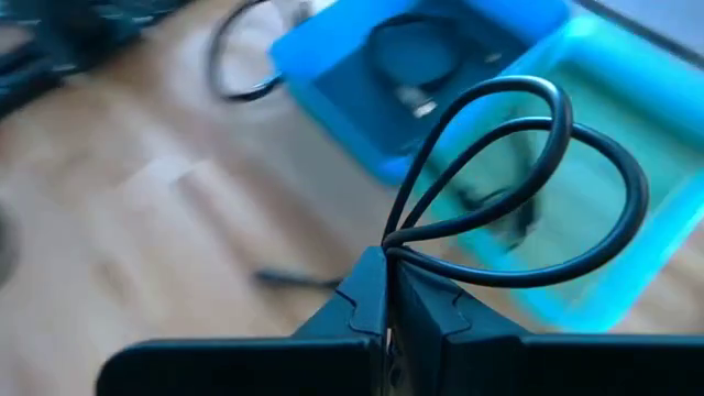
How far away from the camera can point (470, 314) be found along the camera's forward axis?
0.065m

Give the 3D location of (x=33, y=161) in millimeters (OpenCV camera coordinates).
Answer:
(-367, -43, 398)

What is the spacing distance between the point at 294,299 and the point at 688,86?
0.407 m

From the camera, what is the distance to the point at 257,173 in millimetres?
378

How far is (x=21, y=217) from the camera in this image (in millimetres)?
370

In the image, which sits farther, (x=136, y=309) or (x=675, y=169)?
(x=675, y=169)

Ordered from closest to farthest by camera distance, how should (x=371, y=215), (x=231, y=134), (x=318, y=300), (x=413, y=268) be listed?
(x=413, y=268) < (x=318, y=300) < (x=371, y=215) < (x=231, y=134)

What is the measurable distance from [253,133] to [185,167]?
0.082m

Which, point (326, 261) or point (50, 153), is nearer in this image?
point (326, 261)

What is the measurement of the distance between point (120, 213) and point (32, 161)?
0.454 ft

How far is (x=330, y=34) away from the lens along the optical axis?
401 mm

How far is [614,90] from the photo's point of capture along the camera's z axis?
37.1cm

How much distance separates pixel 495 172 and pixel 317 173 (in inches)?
7.21

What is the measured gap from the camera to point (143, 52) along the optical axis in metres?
0.457

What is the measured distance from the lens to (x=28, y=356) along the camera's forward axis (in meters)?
0.314

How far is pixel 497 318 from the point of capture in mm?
64

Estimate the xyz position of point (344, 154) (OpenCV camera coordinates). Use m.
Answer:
(-0.014, -0.047, 0.382)
